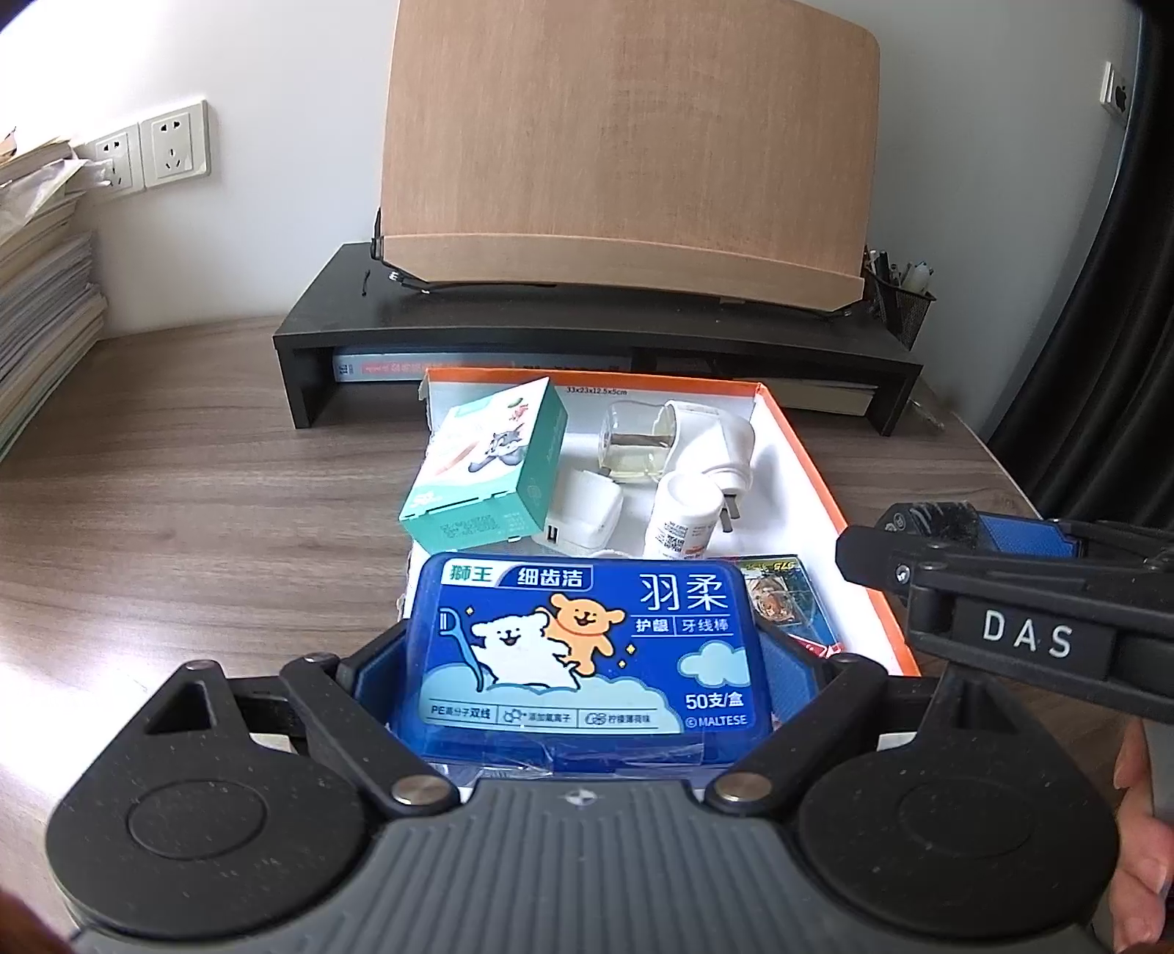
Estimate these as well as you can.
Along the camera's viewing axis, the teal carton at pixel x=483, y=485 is 25 cm out.
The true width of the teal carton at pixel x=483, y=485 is 8 cm.
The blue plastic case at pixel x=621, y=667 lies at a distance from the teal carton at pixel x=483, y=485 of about 15 cm.
